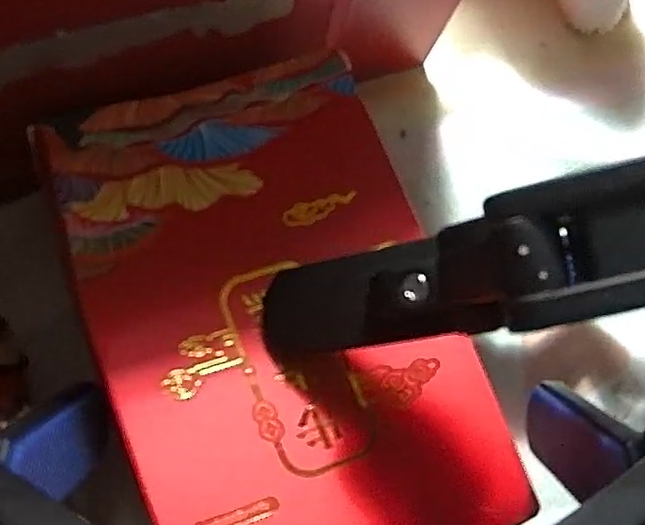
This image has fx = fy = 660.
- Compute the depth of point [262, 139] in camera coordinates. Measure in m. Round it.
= 0.16
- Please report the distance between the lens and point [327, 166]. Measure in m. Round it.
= 0.16
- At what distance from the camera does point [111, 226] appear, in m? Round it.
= 0.14
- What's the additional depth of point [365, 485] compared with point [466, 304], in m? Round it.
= 0.03
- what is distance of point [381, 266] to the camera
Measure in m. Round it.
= 0.12
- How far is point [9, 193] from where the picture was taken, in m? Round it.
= 0.18
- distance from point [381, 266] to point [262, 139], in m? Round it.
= 0.06
